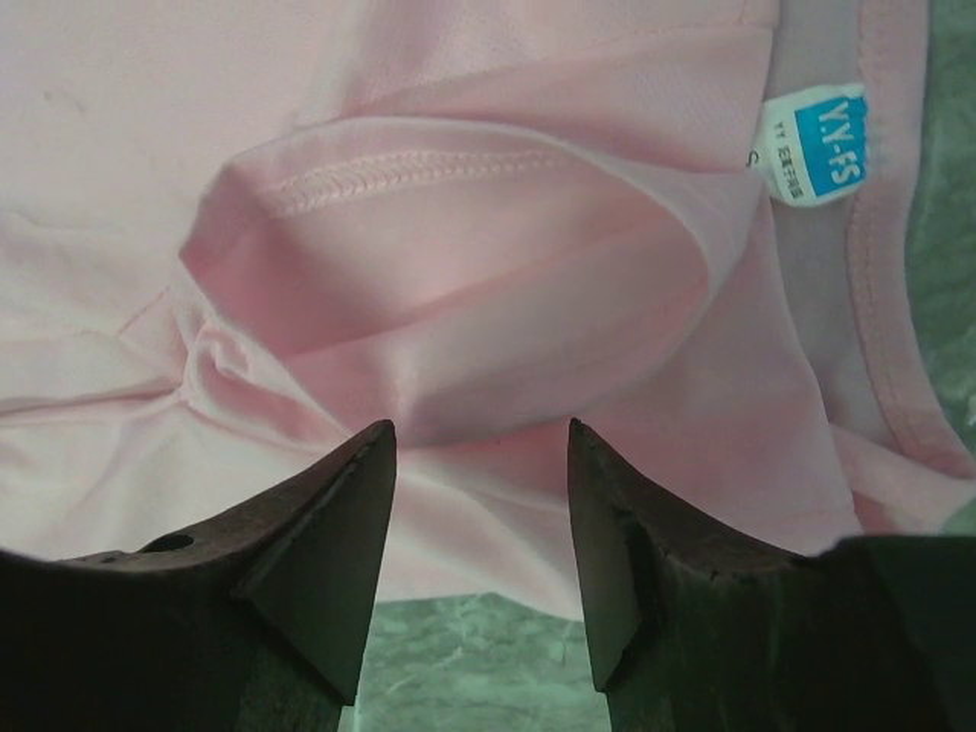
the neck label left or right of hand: right
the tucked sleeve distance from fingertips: 1.8 in
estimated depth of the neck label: 5.3 in
